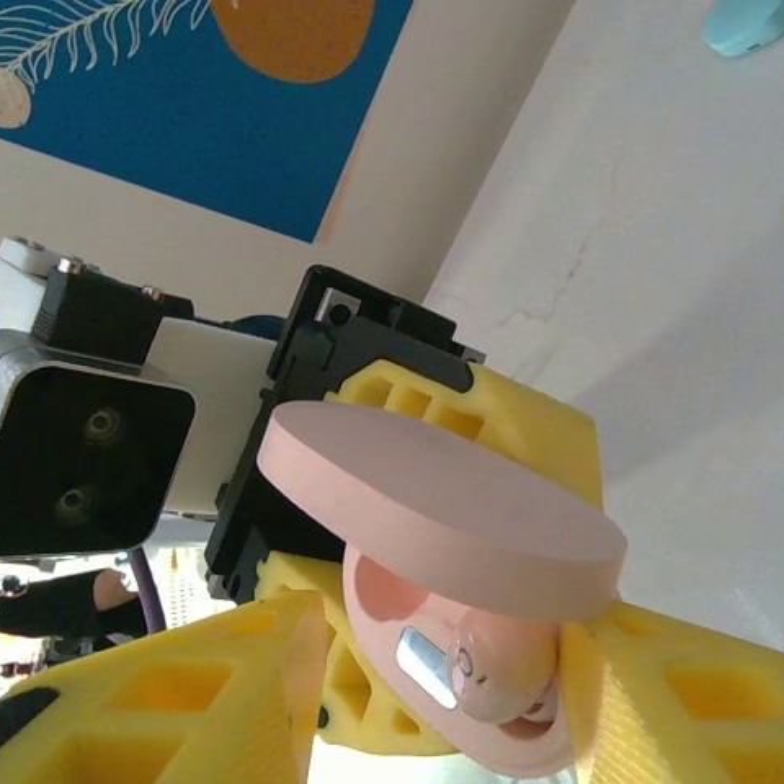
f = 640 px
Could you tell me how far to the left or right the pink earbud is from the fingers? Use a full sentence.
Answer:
The lateral move that lines the hand up with the pink earbud is 8 mm right.
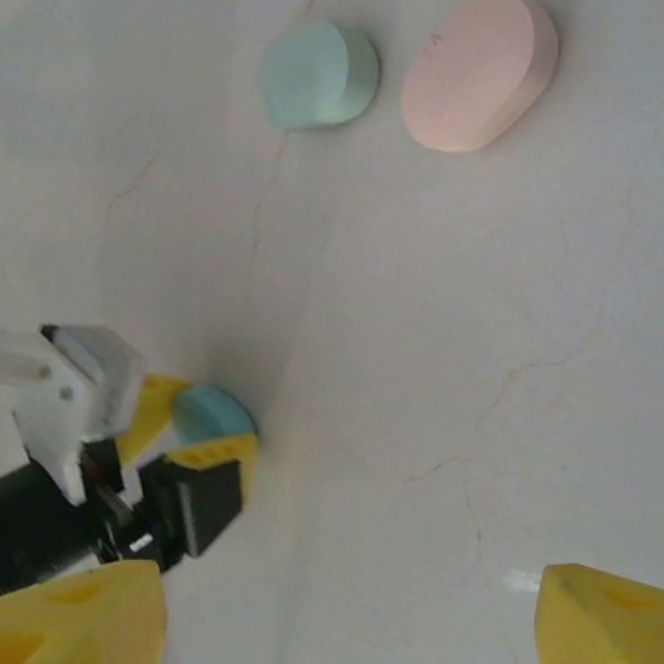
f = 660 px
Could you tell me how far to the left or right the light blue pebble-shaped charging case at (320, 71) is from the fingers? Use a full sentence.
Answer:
The lateral move that lines the hand up with the light blue pebble-shaped charging case at (320, 71) is 12 mm left.
